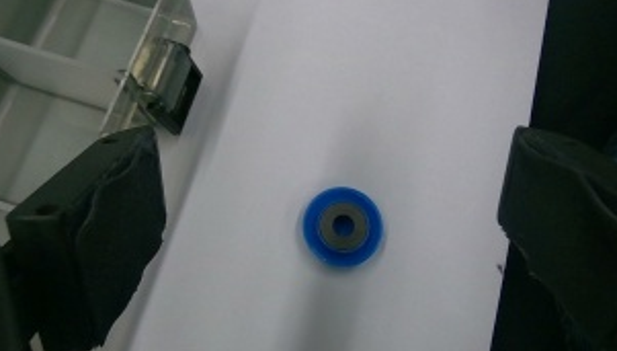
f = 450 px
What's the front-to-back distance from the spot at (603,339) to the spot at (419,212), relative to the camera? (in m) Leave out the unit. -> 0.102
